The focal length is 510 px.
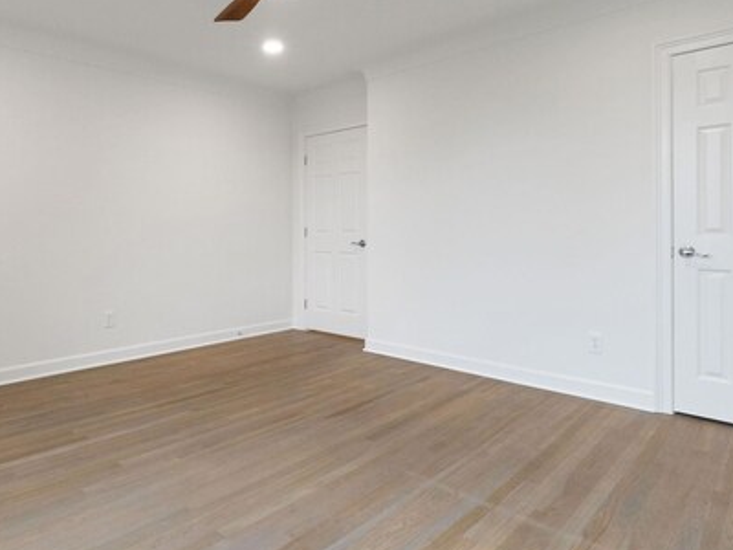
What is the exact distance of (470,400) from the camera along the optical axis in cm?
348

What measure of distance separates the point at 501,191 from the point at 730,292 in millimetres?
1417

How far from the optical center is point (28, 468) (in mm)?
2215

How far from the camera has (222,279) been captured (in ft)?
15.9

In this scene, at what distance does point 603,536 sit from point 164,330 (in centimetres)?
352

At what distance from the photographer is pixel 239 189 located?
495 cm

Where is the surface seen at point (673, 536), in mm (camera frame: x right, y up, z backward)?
(1055, -909, -2085)

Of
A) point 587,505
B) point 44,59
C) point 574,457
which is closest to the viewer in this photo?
point 587,505

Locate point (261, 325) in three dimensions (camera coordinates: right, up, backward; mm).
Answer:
(-1121, -512, -5254)

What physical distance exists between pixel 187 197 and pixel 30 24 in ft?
5.99

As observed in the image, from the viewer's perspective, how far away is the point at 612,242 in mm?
3474

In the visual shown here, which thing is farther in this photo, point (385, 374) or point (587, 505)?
point (385, 374)

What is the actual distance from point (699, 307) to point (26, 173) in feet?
14.5

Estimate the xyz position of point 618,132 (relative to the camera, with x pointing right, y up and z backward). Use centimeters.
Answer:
(153, 90, -340)

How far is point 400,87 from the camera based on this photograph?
14.2 ft

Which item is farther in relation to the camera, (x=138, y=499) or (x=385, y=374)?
(x=385, y=374)

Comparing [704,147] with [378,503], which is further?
[704,147]

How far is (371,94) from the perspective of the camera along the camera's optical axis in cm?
450

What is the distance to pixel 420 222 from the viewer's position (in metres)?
4.31

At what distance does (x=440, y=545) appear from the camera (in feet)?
6.27

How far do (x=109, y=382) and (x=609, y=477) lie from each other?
3.06m

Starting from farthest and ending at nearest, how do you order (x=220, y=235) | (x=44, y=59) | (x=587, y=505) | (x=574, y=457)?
1. (x=220, y=235)
2. (x=44, y=59)
3. (x=574, y=457)
4. (x=587, y=505)

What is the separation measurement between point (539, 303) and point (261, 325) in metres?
2.73
